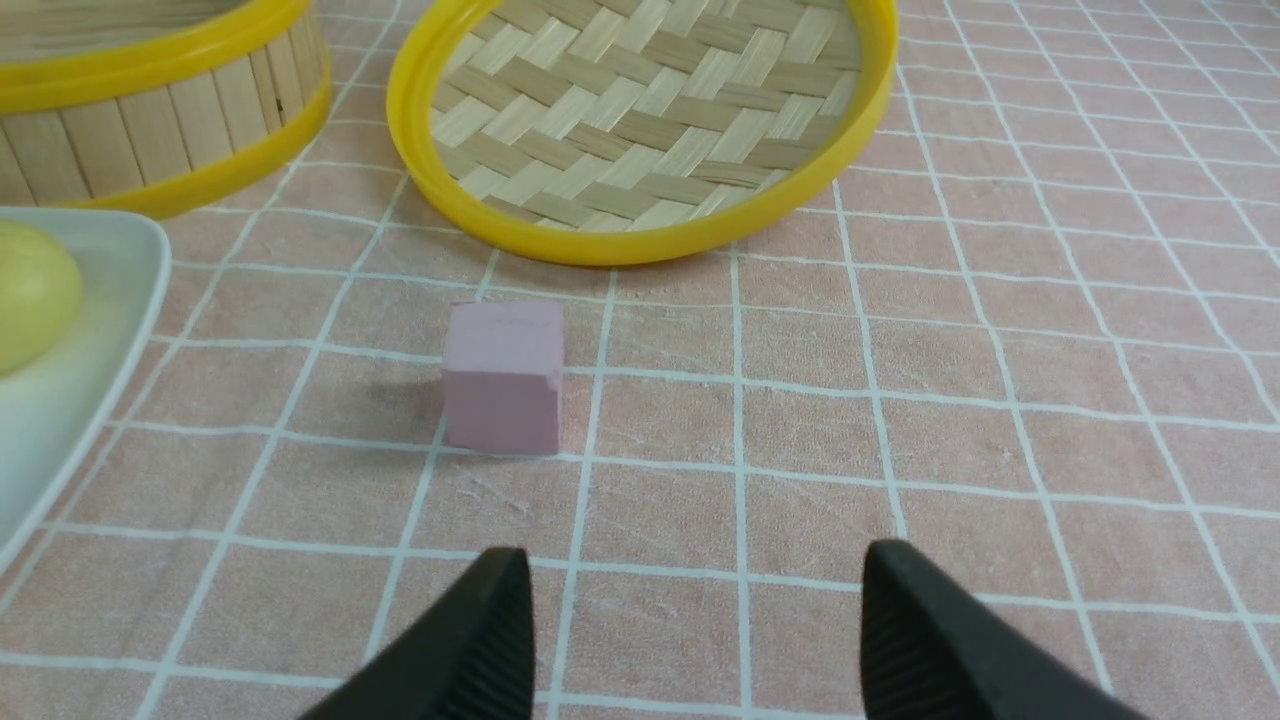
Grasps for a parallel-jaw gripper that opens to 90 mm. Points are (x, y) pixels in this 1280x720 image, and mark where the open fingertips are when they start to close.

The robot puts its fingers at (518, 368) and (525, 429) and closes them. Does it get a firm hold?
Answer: No

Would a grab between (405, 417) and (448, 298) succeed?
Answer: No

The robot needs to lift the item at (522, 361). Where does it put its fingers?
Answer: [[421, 393], [596, 397]]

